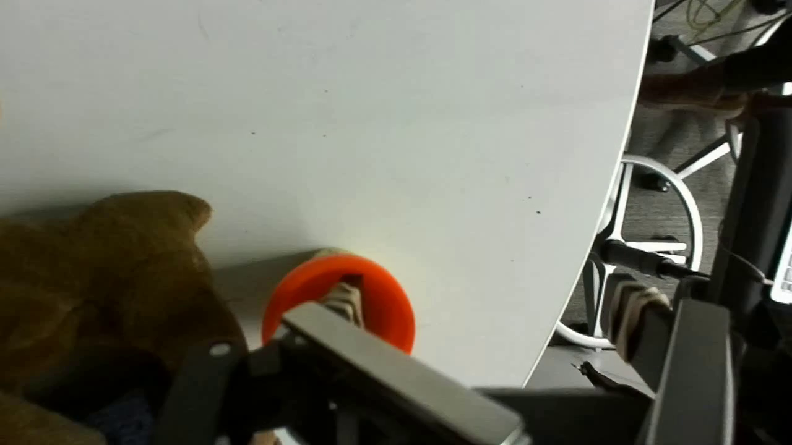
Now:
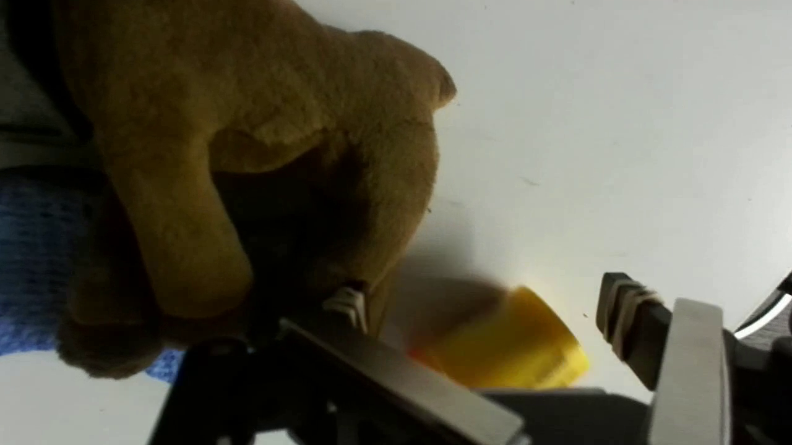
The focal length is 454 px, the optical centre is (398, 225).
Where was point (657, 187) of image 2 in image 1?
[436, 264]
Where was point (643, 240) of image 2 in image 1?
[437, 309]
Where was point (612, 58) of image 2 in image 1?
[369, 169]
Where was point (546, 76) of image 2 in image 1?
[317, 192]
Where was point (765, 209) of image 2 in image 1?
[529, 263]
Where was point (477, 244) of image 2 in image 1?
hidden
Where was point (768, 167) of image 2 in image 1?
[521, 230]
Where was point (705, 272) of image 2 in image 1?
[496, 325]
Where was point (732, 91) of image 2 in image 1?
[475, 177]
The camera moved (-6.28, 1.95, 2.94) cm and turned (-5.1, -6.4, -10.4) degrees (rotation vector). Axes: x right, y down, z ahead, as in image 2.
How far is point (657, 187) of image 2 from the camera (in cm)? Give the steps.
Match in image 1: (436, 264)
Lens distortion: small
With the camera's turn undone = (436, 264) rotated by (5.1, 6.4, 10.4) degrees = (483, 235)
Disparity in x = 483 - 657 = -174 px
Pixels from centre = 483 - 398 = 85 px
Depth = (focal length * move right - pixels from centre * move ahead) / disparity = (454 * (-6.28) - 85 * 2.94) / (-174) = (-2851.12 - 249.9) / (-174) = -3101.02 / (-174) = 17.8 cm
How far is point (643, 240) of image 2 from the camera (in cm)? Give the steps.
Match in image 1: (437, 309)
Lens distortion: small
With the camera's turn undone = (437, 309) rotated by (5.1, 6.4, 10.4) degrees = (475, 279)
Disparity in x = 475 - 643 = -168 px
Pixels from centre = 475 - 398 = 77 px
Depth = (focal length * move right - pixels from centre * move ahead) / disparity = (454 * (-6.28) - 77 * 2.94) / (-168) = (-2851.12 - 226.38) / (-168) = -3077.5 / (-168) = 18.3 cm
